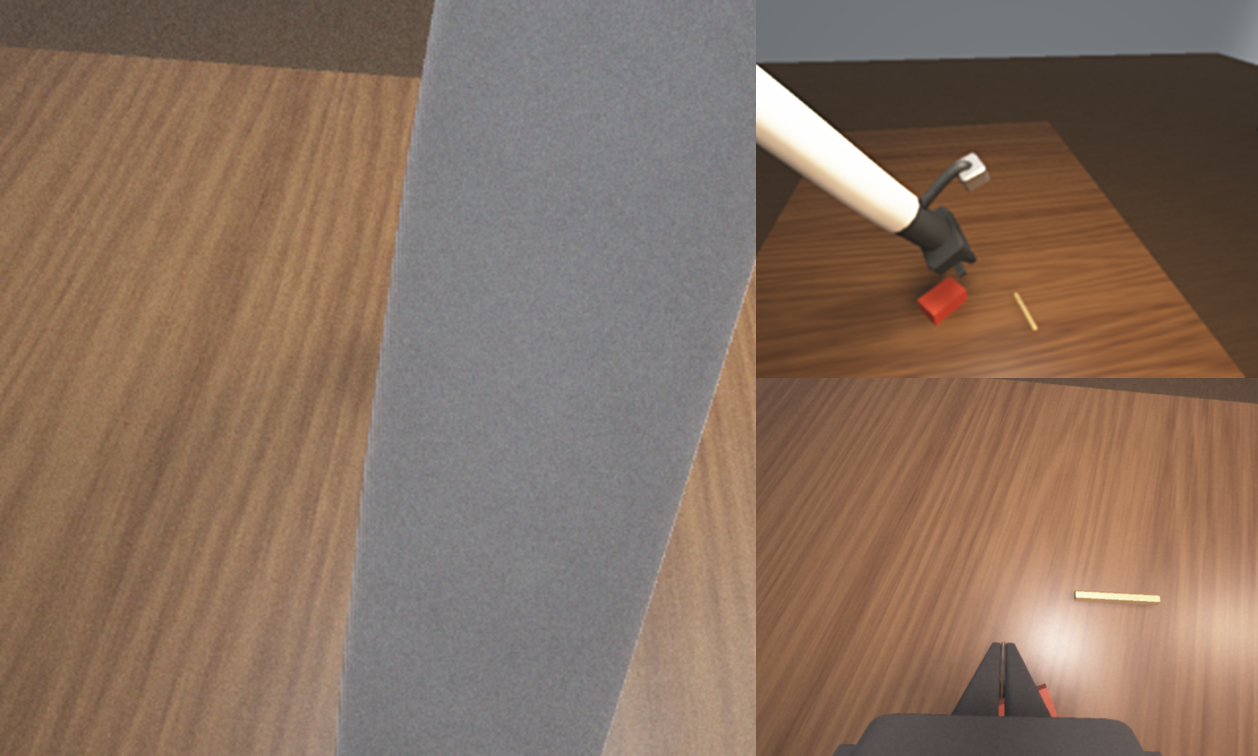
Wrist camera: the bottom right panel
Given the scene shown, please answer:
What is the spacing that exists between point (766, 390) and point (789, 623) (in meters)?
0.40

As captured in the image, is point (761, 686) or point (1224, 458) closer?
point (761, 686)

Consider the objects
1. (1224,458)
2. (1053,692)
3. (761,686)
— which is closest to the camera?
(1053,692)

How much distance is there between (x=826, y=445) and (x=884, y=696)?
1.067ft

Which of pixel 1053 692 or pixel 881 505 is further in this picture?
pixel 881 505

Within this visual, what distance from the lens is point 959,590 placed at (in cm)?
22.4

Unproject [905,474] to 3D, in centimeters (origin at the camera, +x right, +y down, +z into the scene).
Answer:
(-12.2, -11.1, 28.0)

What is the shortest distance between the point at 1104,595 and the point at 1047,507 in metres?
0.11

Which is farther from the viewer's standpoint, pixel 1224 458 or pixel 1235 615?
pixel 1224 458

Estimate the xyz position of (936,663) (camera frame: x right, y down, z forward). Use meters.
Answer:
(-0.062, 0.084, 0.204)

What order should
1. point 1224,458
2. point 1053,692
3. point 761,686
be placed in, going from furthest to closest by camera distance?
point 1224,458
point 761,686
point 1053,692

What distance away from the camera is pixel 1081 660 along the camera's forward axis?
0.19m

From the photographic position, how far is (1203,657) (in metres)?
0.18

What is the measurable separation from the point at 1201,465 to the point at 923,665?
33.6cm

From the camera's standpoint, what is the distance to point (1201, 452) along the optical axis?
24.7 centimetres

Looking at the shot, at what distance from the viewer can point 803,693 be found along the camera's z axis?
207mm

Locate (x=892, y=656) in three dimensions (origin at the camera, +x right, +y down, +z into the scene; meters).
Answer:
(-0.103, 0.080, 0.210)

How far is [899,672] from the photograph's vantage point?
20.5cm

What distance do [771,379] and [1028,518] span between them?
495 mm

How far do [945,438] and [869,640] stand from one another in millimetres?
246

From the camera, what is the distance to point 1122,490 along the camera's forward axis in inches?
9.50

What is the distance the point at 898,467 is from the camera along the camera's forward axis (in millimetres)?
285

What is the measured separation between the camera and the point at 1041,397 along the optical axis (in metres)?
0.30
